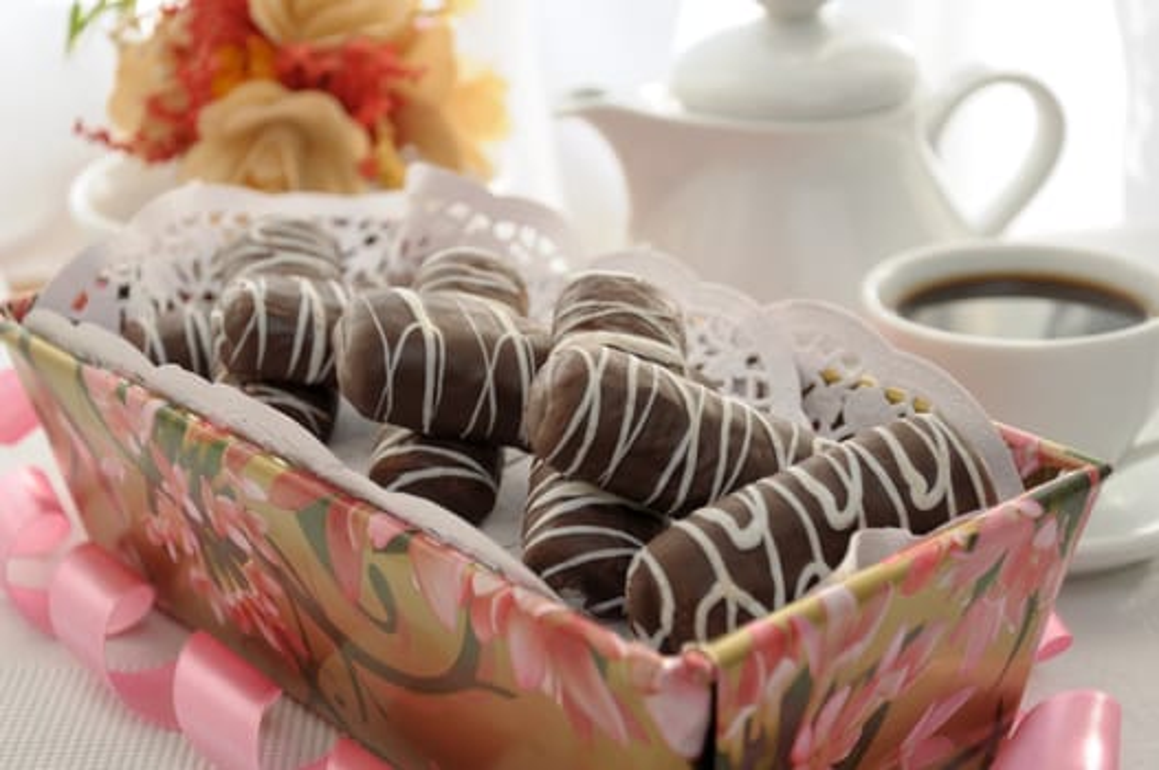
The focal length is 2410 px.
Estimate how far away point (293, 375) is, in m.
0.612
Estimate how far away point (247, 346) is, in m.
0.607
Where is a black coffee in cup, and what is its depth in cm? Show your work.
Position in the image: (1023, 306)
Opposite edges: (898, 304), (1151, 313)
Span in pixels = sqrt((1151 - 898)^2 + (313 - 304)^2) = 253 px
Actual span ≈ 7.1 cm
Depth = focal length * actual span / span in pixels = 2410 * 7.1 / 253 = 67.6 cm
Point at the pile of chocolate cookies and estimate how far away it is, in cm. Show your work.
Position in the image: (586, 425)
Opposite edges: (130, 320), (988, 504)
Span in pixels = sqrt((988 - 130)^2 + (504 - 320)^2) = 878 px
Actual span ≈ 19.9 cm
Depth = focal length * actual span / span in pixels = 2410 * 19.9 / 878 = 54.6 cm
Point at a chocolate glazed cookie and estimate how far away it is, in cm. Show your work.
Position in the image: (799, 526)
Opposite edges: (627, 610), (970, 447)
Span in pixels = sqrt((970 - 627)^2 + (610 - 447)^2) = 380 px
Actual span ≈ 8.2 cm
Depth = focal length * actual span / span in pixels = 2410 * 8.2 / 380 = 52.0 cm
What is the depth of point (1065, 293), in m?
0.674
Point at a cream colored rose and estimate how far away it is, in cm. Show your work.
Position in the image: (278, 141)
Opposite edges: (199, 133), (368, 146)
Span in pixels = sqrt((368 - 199)^2 + (146 - 133)^2) = 169 px
Actual span ≈ 5.5 cm
Depth = focal length * actual span / span in pixels = 2410 * 5.5 / 169 = 78.4 cm
